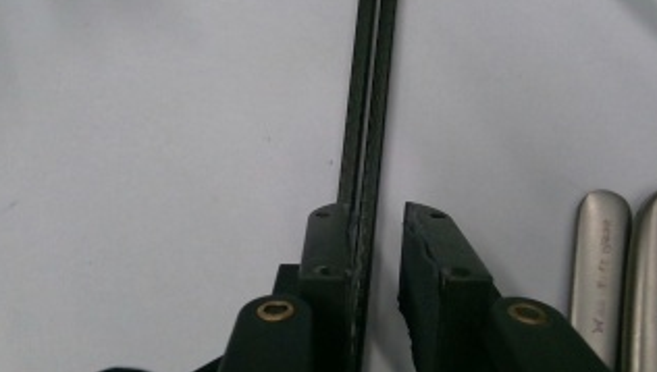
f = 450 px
[INFO] d(the chopsticks at column 371, row 82, pixel column 213, row 250): 0.072 m
[INFO] straight-line distance pixel column 181, row 61 to pixel column 84, row 244: 0.071 m
[INFO] estimated depth of pixel column 213, row 250: 0.134 m
[INFO] pixel column 198, row 273 camera depth: 0.132 m
[INFO] the chopsticks at column 371, row 82 depth from viewpoint: 0.145 m
[INFO] lens-to-pixel column 181, row 61 distance: 0.163 m
[INFO] viewer distance to pixel column 200, row 50: 0.163 m
